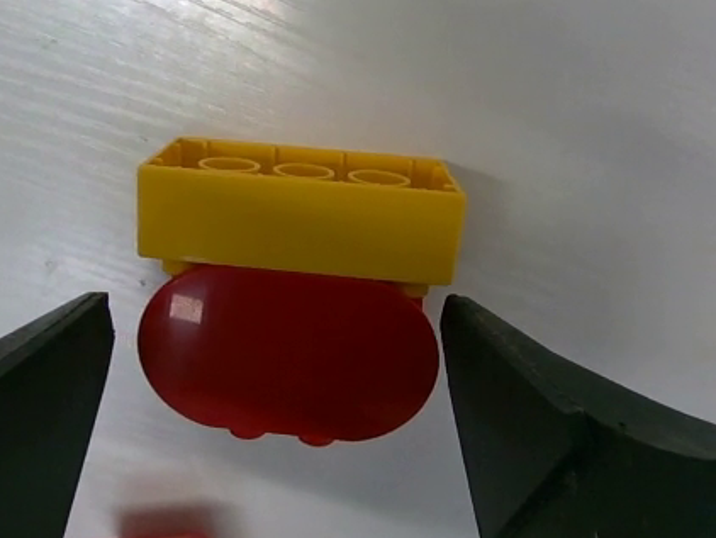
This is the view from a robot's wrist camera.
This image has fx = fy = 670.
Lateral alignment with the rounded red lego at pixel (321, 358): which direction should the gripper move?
right
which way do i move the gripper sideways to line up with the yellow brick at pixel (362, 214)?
right
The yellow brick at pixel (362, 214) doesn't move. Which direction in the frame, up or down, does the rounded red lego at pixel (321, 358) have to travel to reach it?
up
